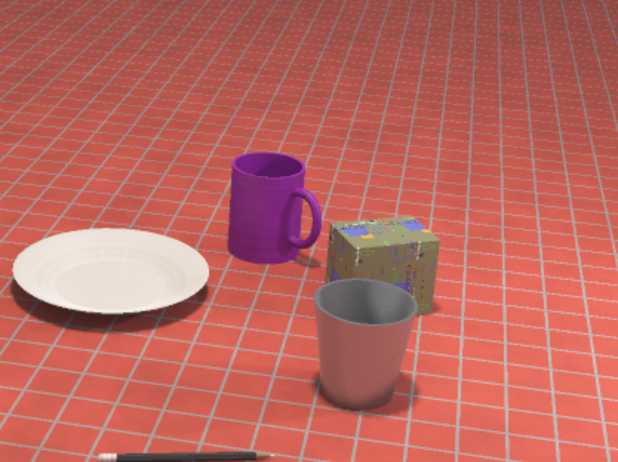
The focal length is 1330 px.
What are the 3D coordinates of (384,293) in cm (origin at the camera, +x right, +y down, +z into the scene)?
(6.7, 5.6, 119.1)

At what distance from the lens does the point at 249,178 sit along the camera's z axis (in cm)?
138.2

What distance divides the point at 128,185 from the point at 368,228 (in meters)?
0.392

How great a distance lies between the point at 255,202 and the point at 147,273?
135 mm

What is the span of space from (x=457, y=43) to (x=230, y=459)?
136.4cm

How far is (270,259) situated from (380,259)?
0.549 ft

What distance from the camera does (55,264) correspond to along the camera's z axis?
1.356 meters

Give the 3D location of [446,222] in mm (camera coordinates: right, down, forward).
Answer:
(160, -10, 1559)

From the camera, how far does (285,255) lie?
142.1cm

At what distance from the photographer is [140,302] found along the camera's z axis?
130.3cm

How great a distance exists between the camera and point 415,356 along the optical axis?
1.257 metres

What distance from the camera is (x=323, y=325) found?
1.136 meters

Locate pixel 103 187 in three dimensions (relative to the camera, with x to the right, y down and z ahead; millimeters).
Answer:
(-247, -52, 1580)

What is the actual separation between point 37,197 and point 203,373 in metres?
0.440

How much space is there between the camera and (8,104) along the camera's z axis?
6.021 ft

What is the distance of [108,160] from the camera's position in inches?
65.47

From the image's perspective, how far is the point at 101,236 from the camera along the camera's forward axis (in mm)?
1404
